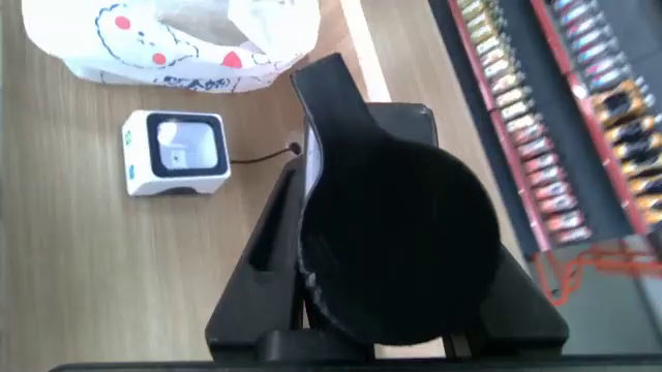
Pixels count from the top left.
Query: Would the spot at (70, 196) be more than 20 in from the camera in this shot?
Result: no
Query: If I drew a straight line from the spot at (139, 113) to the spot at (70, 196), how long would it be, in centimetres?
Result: 11.8
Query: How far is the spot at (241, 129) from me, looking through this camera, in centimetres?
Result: 55.3
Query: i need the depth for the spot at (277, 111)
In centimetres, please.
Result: 62.2
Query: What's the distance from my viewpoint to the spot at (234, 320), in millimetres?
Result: 71
